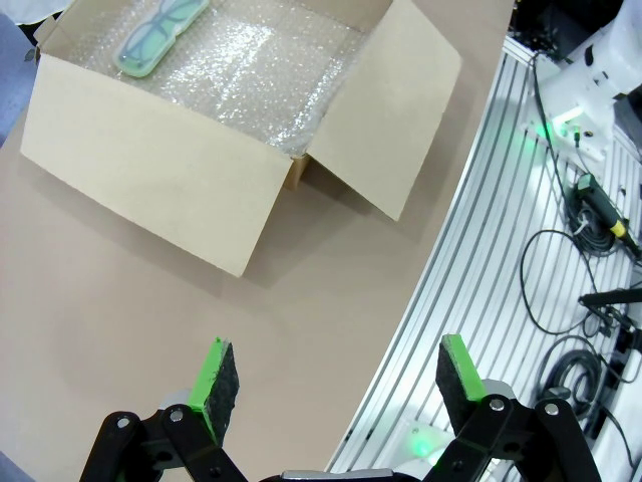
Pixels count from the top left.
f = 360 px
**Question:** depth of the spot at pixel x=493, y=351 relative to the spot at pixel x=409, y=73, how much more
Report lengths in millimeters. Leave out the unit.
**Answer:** 211

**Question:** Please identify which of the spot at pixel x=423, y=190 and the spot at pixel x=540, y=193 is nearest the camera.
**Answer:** spot at pixel x=423, y=190

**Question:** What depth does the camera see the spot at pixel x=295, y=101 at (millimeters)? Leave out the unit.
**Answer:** 410

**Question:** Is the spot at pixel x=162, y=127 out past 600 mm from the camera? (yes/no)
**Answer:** No

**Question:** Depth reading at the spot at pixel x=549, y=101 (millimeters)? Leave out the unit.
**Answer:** 627

